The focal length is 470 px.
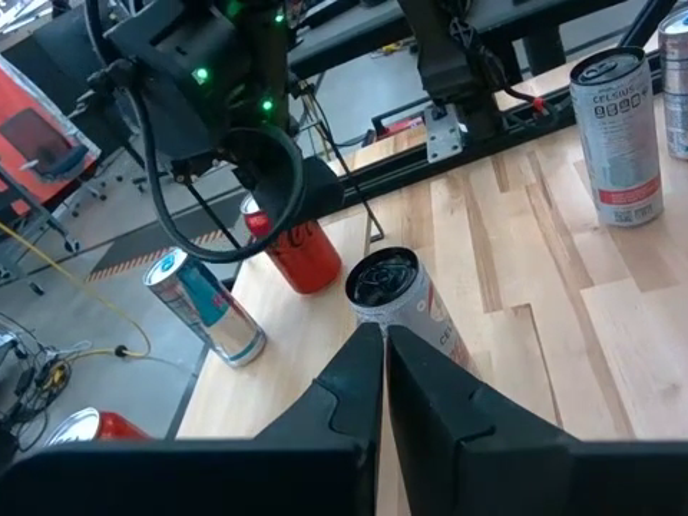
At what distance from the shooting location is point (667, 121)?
47.5 centimetres

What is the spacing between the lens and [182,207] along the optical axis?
12.104 feet

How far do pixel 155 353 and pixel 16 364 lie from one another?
1332mm

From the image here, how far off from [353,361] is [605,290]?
0.396 metres

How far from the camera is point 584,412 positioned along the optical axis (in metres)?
0.339

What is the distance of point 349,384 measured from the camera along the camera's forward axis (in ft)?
0.238

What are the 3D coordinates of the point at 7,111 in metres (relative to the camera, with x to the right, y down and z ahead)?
(-3.299, -1.442, 4.492)

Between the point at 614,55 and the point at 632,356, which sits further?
the point at 614,55

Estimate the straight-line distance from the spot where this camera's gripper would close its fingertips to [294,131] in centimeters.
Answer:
30.2

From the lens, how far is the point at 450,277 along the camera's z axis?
0.509 metres

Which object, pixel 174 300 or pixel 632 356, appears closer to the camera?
pixel 632 356

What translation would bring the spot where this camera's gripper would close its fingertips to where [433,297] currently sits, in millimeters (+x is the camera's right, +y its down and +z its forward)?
(51, 7, 206)

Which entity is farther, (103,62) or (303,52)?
(303,52)

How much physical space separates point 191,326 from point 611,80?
0.427m

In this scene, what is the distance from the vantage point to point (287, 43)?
31.6 cm

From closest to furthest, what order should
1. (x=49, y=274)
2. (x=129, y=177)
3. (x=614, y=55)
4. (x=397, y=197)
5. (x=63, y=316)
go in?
(x=614, y=55), (x=397, y=197), (x=63, y=316), (x=49, y=274), (x=129, y=177)

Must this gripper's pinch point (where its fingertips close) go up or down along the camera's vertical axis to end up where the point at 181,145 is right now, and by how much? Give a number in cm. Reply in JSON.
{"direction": "up", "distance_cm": 8.9}

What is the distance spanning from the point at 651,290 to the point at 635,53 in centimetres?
19.4

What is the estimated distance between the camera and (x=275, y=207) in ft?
1.129

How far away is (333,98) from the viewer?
3.705 meters

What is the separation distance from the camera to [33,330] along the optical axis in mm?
3350

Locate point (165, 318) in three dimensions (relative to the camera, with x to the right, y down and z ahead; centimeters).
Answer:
(-100.3, 34.2, 258.9)

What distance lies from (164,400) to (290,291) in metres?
1.792

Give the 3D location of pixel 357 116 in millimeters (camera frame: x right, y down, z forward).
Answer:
(93, -973, 3208)

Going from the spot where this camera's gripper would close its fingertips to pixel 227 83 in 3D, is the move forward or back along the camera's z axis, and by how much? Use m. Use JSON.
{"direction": "forward", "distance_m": 0.158}

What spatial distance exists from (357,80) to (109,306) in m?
2.505

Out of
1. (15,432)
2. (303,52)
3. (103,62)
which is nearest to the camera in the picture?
(103,62)
